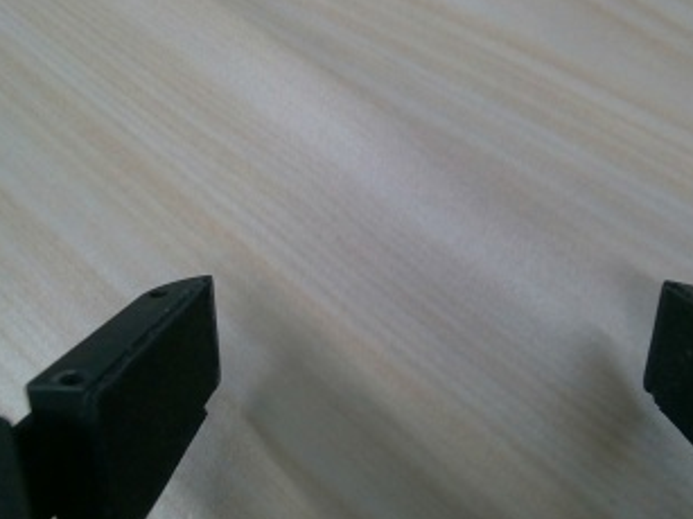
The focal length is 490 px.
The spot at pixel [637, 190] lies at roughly 12 centimeters from the camera.
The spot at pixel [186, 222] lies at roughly 12 centimeters from the camera.
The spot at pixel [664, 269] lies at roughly 11 centimeters from the camera.
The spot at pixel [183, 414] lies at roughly 8 centimeters from the camera.
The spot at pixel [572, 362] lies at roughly 10 centimeters from the camera.
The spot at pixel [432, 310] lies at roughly 11 centimeters from the camera.
